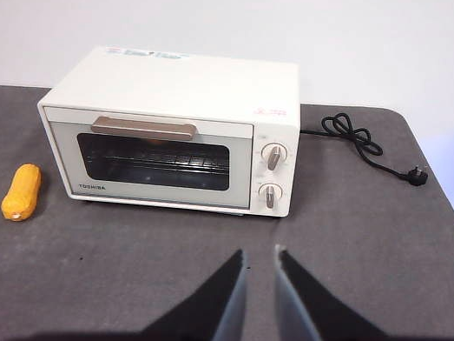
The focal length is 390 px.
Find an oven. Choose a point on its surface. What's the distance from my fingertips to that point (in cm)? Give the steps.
Where the fingertips would meet: pixel (265, 257), depth ≈ 13.4 cm
Oven: pixel (167, 132), depth ≈ 52.5 cm
Ahead = object depth − fingertip depth = 52.5 − 13.4 = 39.1 cm
Right of the fingertips ≈ -13.1 cm
Down from the fingertips ≈ -9.2 cm
Distance = √(ahead² + right² + down²) = √(39.1² + (-13.1)² + (-9.2)²) = 42.2 cm
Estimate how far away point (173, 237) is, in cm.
63.0
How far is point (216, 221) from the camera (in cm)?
66.7
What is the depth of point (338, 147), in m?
0.88
